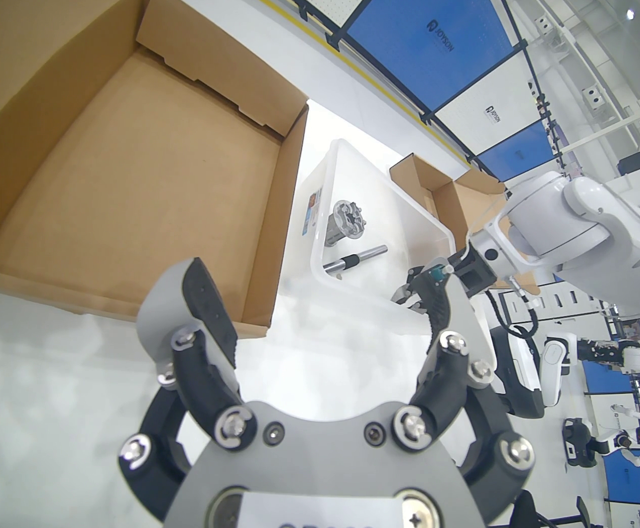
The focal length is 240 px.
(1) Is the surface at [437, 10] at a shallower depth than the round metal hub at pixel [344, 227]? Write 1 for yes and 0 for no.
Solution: 0
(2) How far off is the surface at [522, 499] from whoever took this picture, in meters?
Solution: 1.028 meters
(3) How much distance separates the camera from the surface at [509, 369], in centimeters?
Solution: 170.6 centimeters
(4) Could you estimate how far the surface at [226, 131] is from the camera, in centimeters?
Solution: 33.1 centimeters
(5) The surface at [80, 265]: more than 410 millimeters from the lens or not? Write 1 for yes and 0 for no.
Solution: 0
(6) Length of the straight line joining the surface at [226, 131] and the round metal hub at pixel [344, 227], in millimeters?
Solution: 215 millimeters
